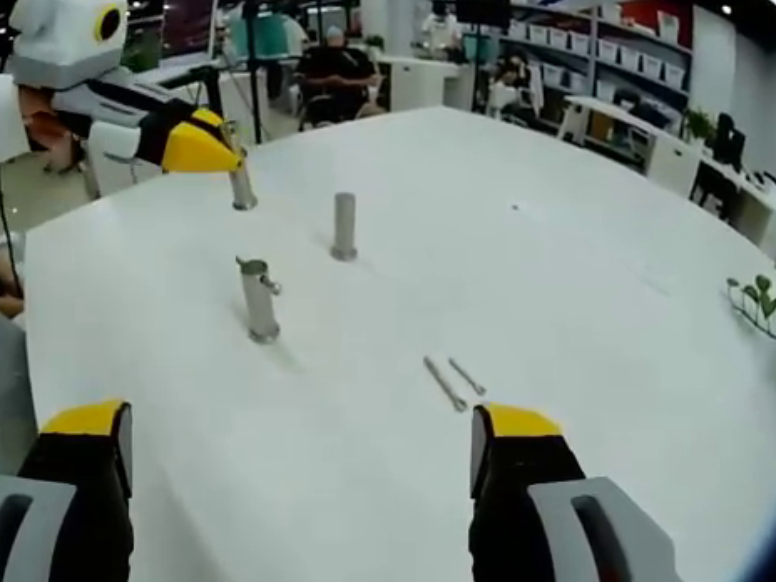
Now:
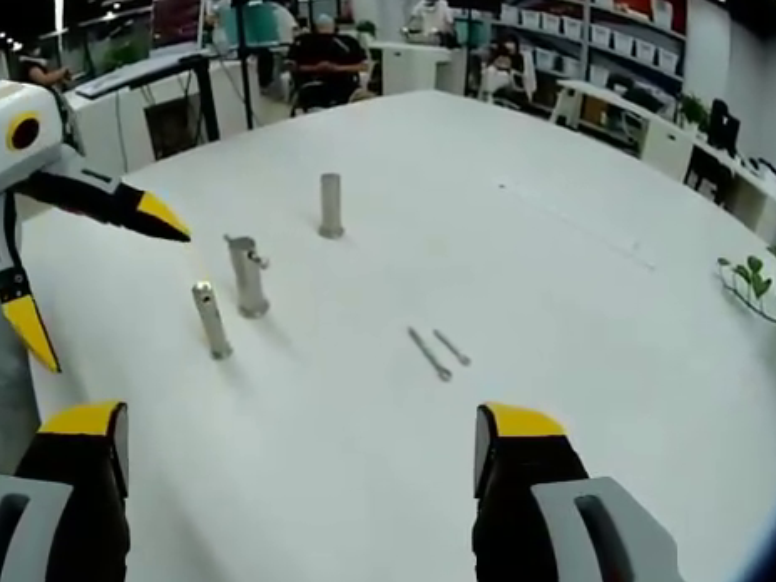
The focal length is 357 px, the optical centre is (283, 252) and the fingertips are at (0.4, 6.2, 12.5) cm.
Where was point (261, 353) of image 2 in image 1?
[272, 375]
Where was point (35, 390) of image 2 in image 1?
[34, 399]
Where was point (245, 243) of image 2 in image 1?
[257, 266]
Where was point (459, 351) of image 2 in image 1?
[475, 381]
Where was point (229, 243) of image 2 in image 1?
[241, 266]
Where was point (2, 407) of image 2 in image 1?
out of view
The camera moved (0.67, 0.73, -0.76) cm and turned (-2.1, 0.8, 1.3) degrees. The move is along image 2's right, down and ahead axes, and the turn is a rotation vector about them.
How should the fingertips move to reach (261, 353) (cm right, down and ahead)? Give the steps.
In image 1: (272, 375)
Lens distortion: too large to triangulate
Depth by eye ≈ 25.0 cm
Right of the camera ≈ -1.5 cm
Down from the camera ≈ 7.3 cm
Offset = (right, down, depth) - fingertips = (-1.5, 7.3, 25.0) - (0.4, 6.2, 12.5) = (-1.9, 1.1, 12.5) cm
Is that point where the fingertips would close? no
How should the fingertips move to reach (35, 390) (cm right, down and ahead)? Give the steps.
In image 1: (34, 399)
Lens distortion: too large to triangulate
Depth by eye ≈ 22.2 cm
Right of the camera ≈ -20.1 cm
Down from the camera ≈ 11.2 cm
Offset = (right, down, depth) - fingertips = (-20.1, 11.2, 22.2) - (0.4, 6.2, 12.5) = (-20.5, 5.0, 9.7) cm
Is that point where the fingertips would close? no
